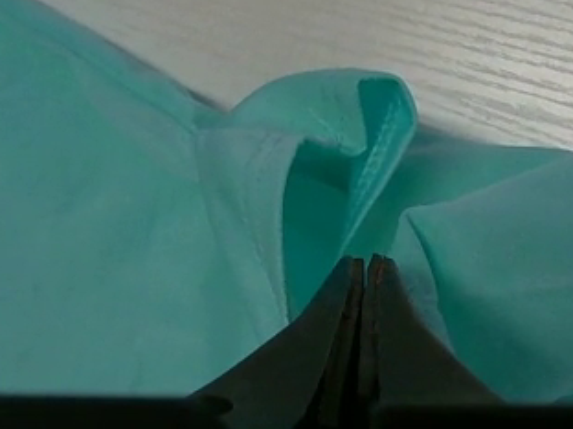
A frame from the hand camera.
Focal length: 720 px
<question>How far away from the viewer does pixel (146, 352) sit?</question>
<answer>0.295 m</answer>
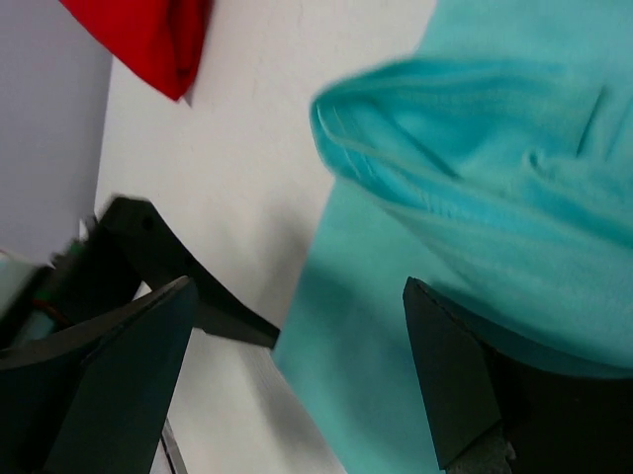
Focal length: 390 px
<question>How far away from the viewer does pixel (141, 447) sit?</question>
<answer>0.103 m</answer>
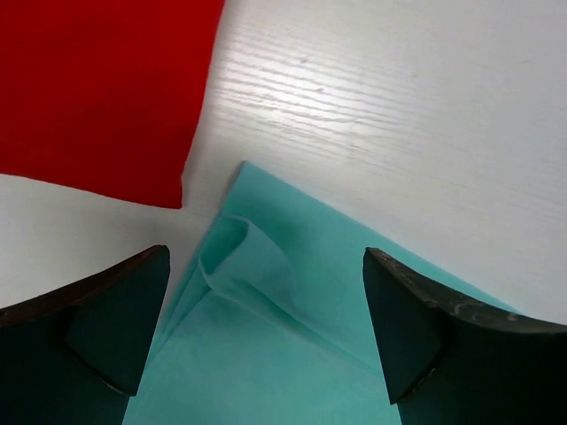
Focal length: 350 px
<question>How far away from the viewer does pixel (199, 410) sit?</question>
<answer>0.246 m</answer>
